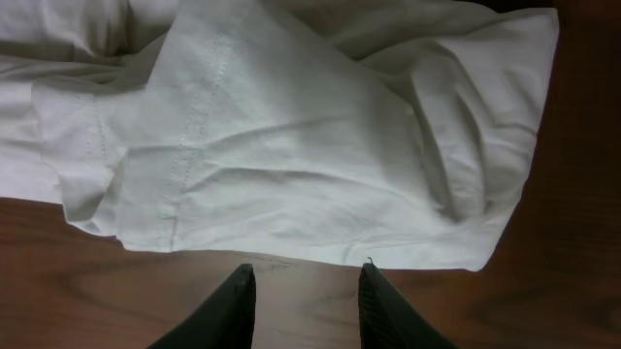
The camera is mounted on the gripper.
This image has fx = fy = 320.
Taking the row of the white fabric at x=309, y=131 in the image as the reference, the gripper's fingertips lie below it.
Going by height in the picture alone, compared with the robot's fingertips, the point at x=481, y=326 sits lower.
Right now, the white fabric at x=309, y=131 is 5.7 centimetres from the gripper tips.
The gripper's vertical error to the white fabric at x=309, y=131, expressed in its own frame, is 3.5 centimetres up.
